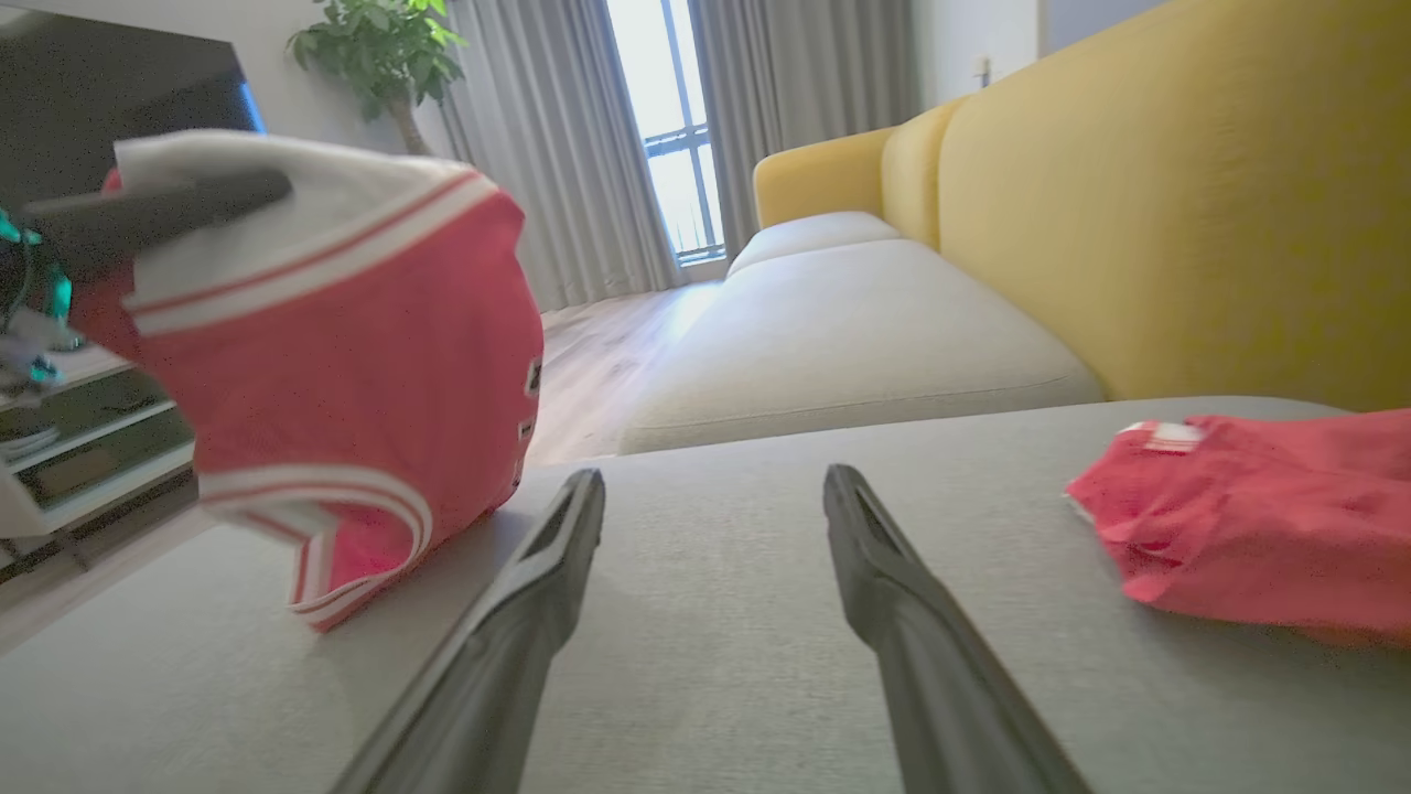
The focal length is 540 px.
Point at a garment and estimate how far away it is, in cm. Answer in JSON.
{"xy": [341, 365], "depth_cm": 23.0}
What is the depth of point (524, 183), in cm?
368.6
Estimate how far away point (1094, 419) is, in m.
0.393
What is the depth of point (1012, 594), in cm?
24.5
